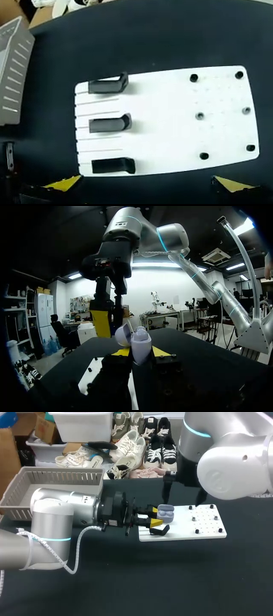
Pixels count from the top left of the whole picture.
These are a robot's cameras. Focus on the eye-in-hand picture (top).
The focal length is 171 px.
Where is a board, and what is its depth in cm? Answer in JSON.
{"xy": [161, 111], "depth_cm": 25.9}
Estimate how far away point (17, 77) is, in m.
0.279
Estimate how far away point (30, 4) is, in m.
0.943
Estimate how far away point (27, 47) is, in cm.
30.1
